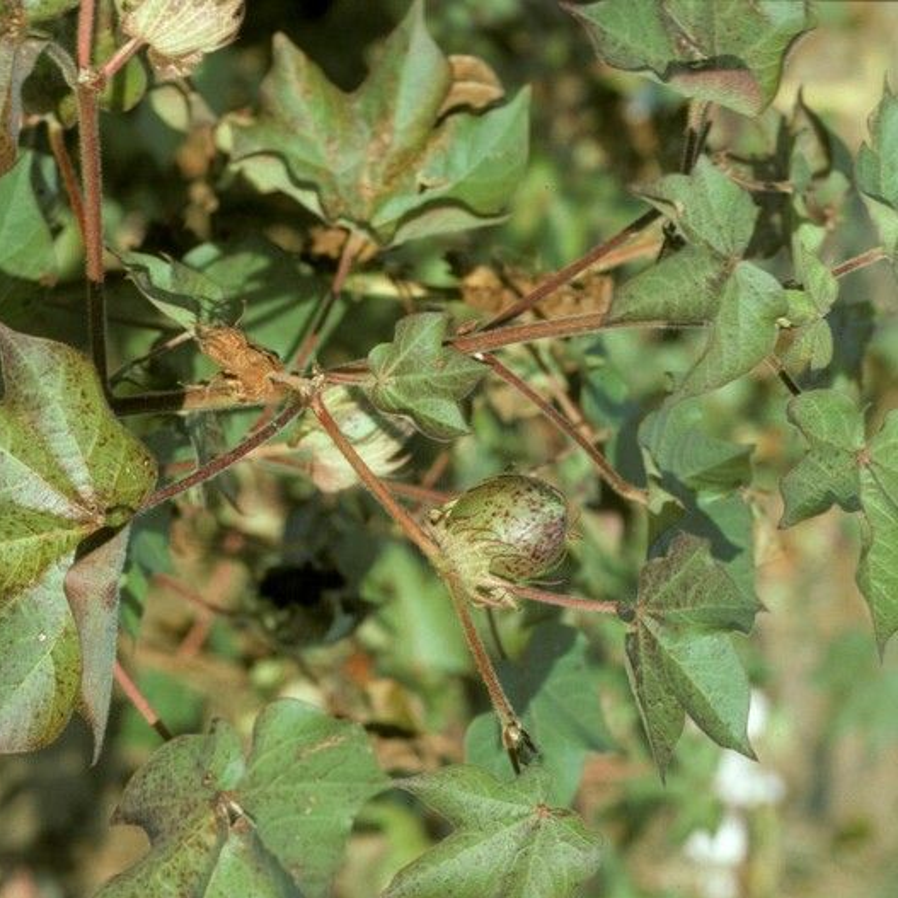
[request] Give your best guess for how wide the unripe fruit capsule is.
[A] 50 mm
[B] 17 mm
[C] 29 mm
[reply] [C] 29 mm
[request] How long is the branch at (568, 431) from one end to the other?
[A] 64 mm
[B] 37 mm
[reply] [A] 64 mm
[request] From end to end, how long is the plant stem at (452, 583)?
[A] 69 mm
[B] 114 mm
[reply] [B] 114 mm
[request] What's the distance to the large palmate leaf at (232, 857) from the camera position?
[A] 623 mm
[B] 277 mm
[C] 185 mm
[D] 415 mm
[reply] [A] 623 mm
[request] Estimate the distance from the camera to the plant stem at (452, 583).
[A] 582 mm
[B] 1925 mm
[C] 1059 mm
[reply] [A] 582 mm
